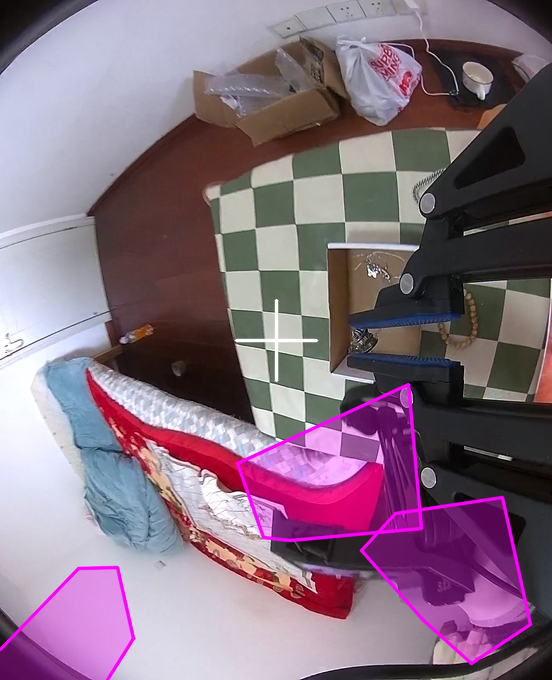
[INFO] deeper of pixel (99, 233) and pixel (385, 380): pixel (99, 233)
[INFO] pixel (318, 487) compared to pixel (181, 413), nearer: pixel (318, 487)
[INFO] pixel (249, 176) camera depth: 15 inches
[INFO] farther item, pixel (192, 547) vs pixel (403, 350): pixel (192, 547)
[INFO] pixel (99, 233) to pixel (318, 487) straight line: 89 inches
